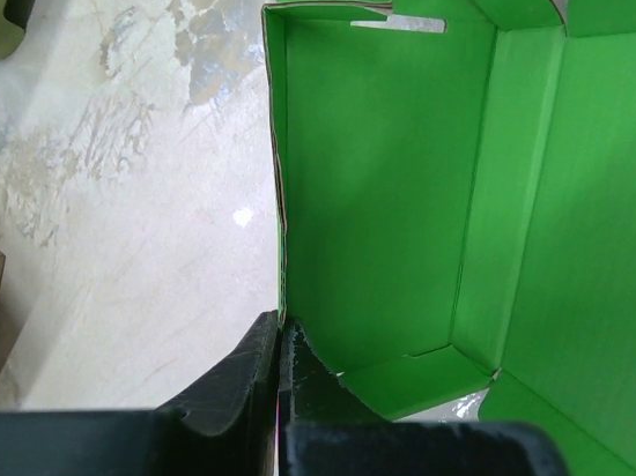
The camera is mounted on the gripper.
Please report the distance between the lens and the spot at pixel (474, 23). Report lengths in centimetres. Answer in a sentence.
The spot at pixel (474, 23) has a depth from the camera of 14 cm.
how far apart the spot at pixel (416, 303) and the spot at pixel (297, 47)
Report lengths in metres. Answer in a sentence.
The Euclidean distance from the spot at pixel (416, 303) to the spot at pixel (297, 47) measures 0.10 m.
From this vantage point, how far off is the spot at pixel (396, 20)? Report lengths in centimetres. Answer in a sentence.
The camera is separated from the spot at pixel (396, 20) by 13 cm.
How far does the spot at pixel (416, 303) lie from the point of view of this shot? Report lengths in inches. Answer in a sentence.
The depth of the spot at pixel (416, 303) is 7 in.
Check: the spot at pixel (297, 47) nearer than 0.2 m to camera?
Yes.
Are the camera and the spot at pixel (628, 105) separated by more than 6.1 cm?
Yes.
